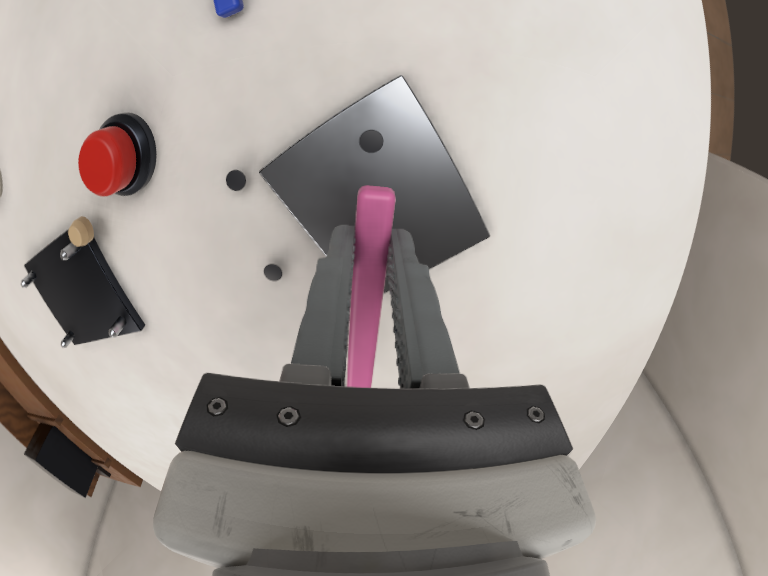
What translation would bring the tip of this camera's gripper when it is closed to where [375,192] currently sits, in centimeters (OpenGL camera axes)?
(0.3, 1.9, 2.7)

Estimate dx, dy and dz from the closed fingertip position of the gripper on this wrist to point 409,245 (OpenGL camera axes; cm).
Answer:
(1.9, -0.5, 2.0)

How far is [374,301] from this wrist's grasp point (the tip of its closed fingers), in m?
0.033

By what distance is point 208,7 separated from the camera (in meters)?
0.131

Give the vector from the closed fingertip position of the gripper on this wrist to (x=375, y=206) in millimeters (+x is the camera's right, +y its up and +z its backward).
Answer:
(3, 13, 25)

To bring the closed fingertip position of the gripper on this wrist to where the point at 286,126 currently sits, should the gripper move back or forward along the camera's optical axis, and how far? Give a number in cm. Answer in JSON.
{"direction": "forward", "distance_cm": 2.4}

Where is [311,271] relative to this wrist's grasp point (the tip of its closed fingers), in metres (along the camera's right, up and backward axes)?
(-0.054, -0.011, -0.091)

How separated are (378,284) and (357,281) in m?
0.011

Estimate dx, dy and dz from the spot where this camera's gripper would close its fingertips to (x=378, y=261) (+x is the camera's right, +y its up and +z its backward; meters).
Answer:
(0.004, -0.012, 0.008)

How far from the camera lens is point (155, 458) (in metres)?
0.503

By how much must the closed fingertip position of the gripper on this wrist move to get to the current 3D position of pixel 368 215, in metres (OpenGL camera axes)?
(-0.001, 0.009, 0.022)

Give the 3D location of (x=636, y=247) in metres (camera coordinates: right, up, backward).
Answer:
(0.267, 0.043, -0.254)

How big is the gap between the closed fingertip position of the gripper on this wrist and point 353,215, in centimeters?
6.5

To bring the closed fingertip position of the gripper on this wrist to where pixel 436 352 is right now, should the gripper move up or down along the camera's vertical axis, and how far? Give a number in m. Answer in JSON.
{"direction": "down", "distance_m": 0.044}

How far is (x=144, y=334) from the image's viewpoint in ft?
0.957

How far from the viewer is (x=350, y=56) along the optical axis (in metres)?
0.166

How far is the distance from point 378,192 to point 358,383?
0.435ft

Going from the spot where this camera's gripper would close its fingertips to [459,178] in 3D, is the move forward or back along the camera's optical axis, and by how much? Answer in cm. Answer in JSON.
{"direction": "forward", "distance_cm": 4.4}

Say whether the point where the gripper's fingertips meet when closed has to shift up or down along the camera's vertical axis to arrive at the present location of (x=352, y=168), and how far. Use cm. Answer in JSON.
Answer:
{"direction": "up", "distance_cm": 5.7}
